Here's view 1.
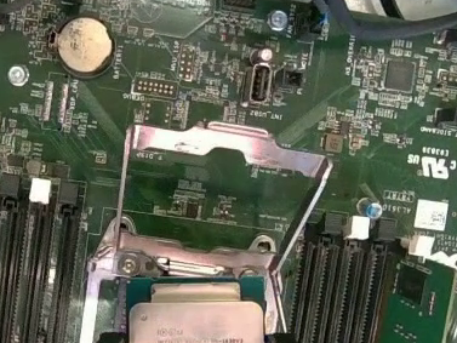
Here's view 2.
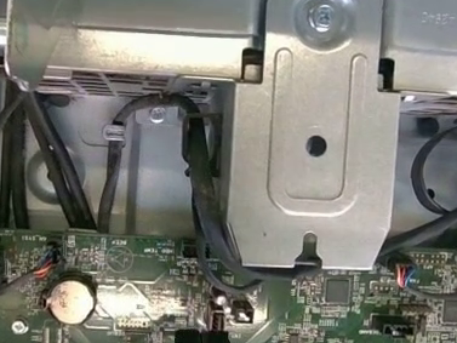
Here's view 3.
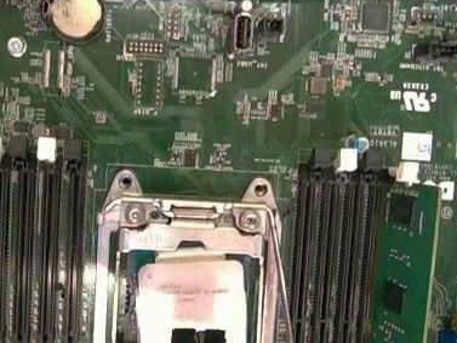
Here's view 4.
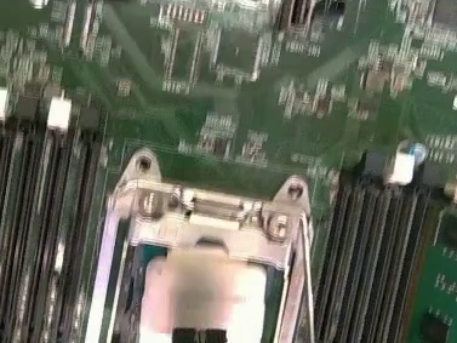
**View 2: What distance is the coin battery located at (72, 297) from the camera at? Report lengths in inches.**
8.2

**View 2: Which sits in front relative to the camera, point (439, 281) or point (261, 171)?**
point (261, 171)

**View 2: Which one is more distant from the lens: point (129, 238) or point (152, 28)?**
point (129, 238)

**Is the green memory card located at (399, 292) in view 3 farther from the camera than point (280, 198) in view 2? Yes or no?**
yes

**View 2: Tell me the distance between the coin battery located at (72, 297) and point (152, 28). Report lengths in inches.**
5.2

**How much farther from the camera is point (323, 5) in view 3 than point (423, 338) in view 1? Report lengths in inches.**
1.1

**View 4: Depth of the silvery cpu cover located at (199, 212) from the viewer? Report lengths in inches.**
6.6

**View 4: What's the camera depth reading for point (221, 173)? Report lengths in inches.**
6.9

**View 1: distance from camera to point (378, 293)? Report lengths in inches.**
7.7

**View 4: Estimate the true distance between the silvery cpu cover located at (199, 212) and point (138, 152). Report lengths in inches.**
1.2

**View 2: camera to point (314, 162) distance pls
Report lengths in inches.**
5.6

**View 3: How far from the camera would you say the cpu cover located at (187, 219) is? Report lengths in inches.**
7.6

